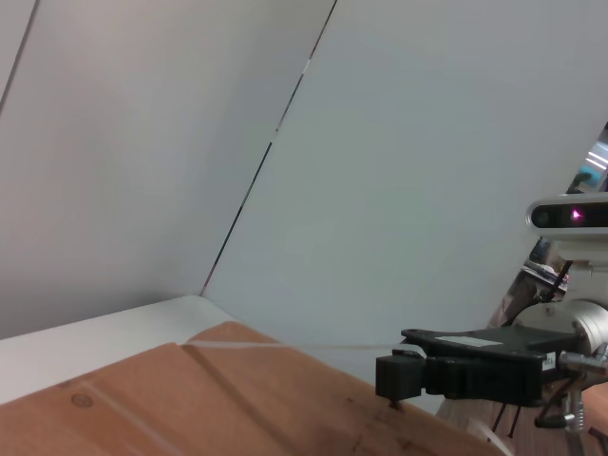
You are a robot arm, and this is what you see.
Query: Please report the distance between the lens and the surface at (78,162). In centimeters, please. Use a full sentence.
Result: The camera is separated from the surface at (78,162) by 62.3 centimeters.
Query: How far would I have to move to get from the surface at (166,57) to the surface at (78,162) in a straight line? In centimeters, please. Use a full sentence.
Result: The distance of the surface at (166,57) from the surface at (78,162) is about 15.0 centimeters.
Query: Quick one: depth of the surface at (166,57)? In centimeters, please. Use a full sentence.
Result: In camera coordinates, the surface at (166,57) has a depth of 64.3 centimeters.
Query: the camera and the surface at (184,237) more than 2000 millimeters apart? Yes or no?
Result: no
